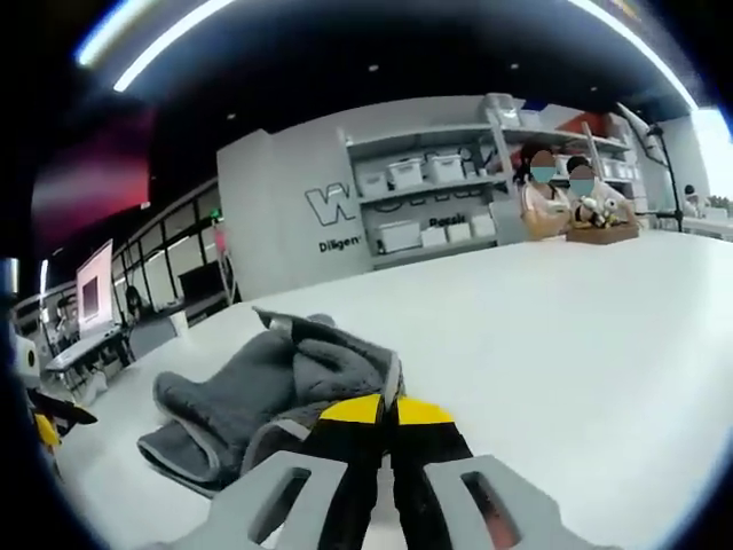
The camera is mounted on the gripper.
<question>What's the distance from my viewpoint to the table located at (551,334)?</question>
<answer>Somewhere near 25.0 centimetres.</answer>
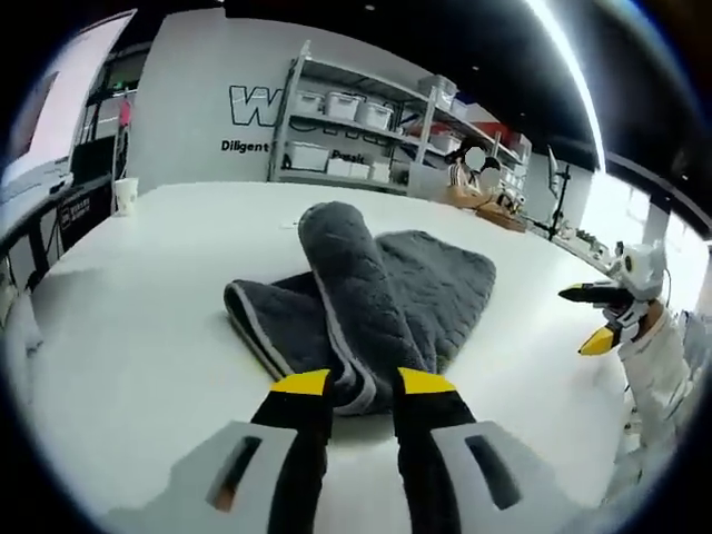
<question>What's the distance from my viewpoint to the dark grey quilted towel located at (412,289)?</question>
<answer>Somewhere near 23.1 centimetres.</answer>
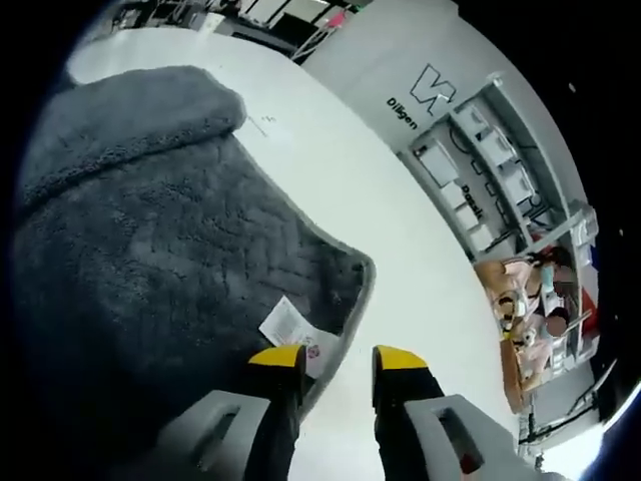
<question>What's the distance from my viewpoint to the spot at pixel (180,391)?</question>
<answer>Somewhere near 6.4 centimetres.</answer>
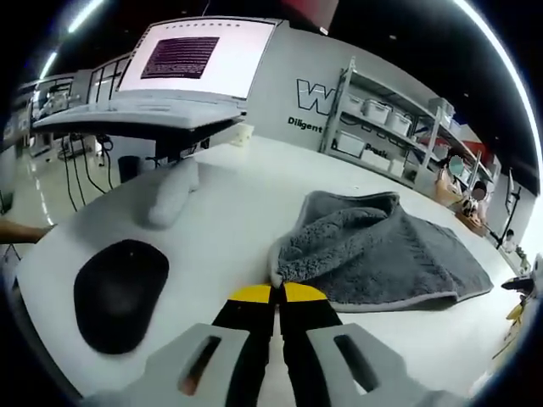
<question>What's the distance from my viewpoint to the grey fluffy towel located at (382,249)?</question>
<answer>Somewhere near 19.9 centimetres.</answer>
